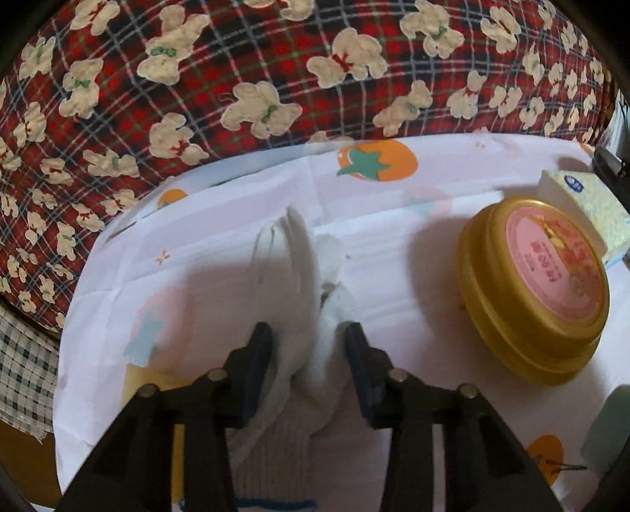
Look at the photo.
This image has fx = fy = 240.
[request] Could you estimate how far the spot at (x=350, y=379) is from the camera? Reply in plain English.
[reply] The camera is separated from the spot at (x=350, y=379) by 12 cm.
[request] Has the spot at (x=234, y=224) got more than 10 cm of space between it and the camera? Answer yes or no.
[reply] yes
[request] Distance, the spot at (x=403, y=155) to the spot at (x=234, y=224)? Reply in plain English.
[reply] Going straight from the spot at (x=403, y=155) to the spot at (x=234, y=224) covers 20 cm.
